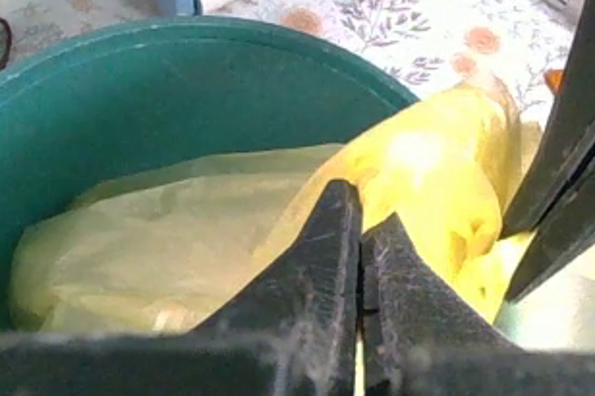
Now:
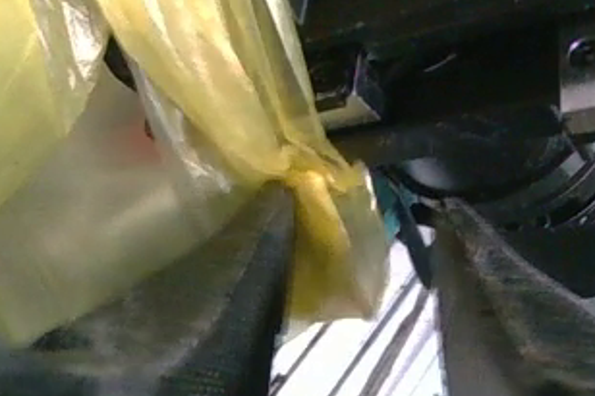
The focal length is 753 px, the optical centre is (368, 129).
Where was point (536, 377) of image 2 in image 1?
on the gripper
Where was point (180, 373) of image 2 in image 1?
on the gripper
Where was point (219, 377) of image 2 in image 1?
on the gripper
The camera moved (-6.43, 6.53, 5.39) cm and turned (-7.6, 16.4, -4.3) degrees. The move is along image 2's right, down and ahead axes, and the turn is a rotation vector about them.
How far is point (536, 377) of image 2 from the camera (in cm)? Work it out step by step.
Match in image 1: it moves with the camera, so can't triangulate
Estimated depth ~ 6.4 cm
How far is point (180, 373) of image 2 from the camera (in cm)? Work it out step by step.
Match in image 1: it moves with the camera, so can't triangulate
Estimated depth ~ 6.8 cm
